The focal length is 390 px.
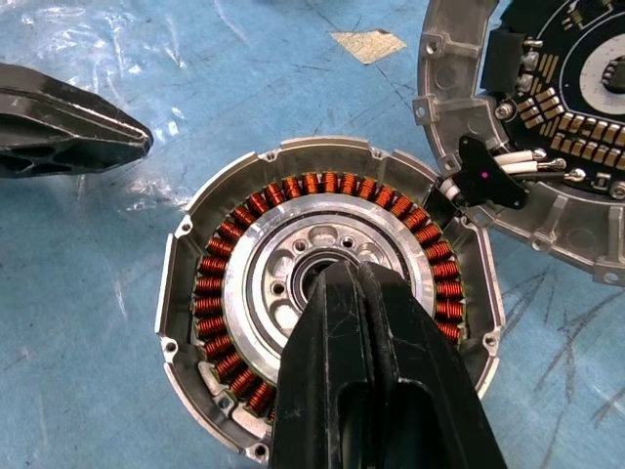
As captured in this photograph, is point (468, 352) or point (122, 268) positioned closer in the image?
point (468, 352)

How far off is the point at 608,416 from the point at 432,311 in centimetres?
6.9

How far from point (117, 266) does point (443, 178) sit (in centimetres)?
11.8

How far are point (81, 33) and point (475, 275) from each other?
0.219m

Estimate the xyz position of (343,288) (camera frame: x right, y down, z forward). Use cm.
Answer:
(0.7, 1.1, 8.0)

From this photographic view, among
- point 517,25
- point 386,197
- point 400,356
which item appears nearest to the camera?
point 400,356

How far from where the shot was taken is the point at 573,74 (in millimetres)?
86

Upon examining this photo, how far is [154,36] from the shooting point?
0.194 metres

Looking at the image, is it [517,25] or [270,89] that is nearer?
[517,25]

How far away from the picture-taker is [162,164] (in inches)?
6.38

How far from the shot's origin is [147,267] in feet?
0.468

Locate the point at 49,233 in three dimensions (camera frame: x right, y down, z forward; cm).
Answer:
(-10.1, -0.2, 15.0)

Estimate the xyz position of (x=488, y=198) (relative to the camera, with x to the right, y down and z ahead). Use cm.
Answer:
(5.0, -1.1, 10.6)

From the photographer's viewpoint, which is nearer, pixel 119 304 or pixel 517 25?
pixel 517 25

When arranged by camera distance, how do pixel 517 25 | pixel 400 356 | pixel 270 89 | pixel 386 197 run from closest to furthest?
pixel 400 356 < pixel 517 25 < pixel 386 197 < pixel 270 89

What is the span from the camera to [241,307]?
10.8cm

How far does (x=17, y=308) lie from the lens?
13.8 cm

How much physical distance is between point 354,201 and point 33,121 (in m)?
0.094

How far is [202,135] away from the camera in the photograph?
0.549 feet

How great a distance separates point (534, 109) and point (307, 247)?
2.70 inches

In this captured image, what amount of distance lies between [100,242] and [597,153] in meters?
0.159

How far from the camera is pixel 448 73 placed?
10.2 centimetres

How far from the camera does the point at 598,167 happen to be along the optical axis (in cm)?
9.0
